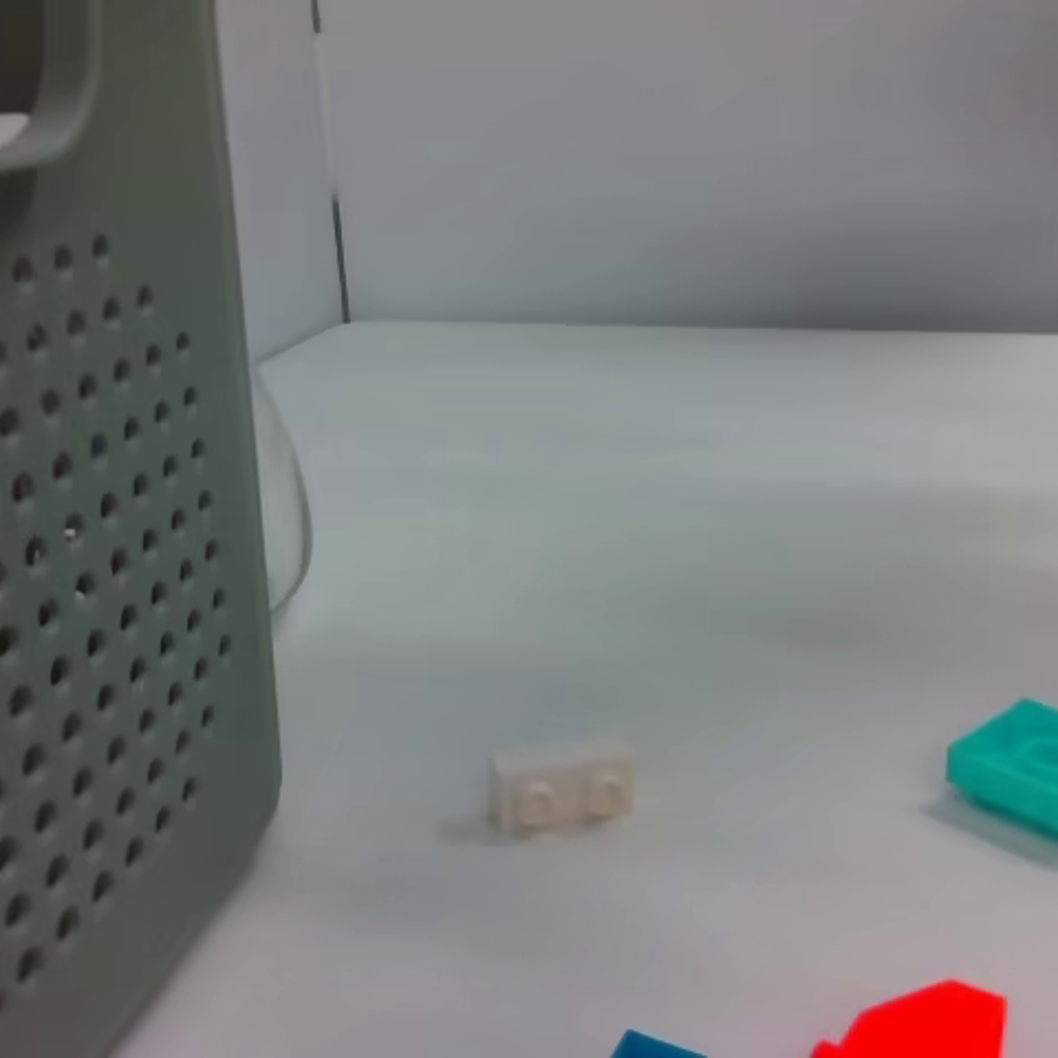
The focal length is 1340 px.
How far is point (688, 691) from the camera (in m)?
0.355
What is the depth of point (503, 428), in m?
0.586
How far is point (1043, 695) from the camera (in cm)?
34.0
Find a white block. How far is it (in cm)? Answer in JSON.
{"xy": [565, 790], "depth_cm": 29.9}
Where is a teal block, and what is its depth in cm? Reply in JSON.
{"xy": [1039, 765], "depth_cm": 29.2}
